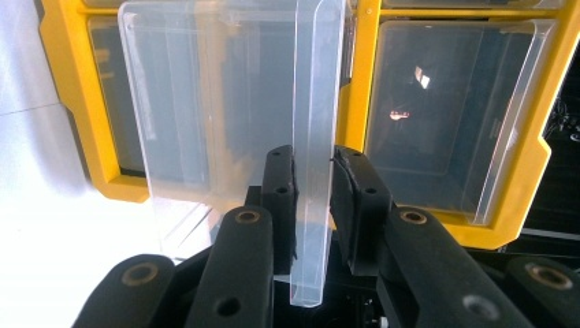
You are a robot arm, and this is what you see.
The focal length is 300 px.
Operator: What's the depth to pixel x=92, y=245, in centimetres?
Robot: 25.3 centimetres
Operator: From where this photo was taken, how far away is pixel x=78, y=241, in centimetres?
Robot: 23.8 centimetres
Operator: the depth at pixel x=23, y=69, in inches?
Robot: 7.4 inches
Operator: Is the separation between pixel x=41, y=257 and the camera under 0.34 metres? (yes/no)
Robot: yes
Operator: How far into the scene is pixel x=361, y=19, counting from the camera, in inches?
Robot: 6.3 inches
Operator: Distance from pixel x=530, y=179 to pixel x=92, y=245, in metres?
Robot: 0.326 metres
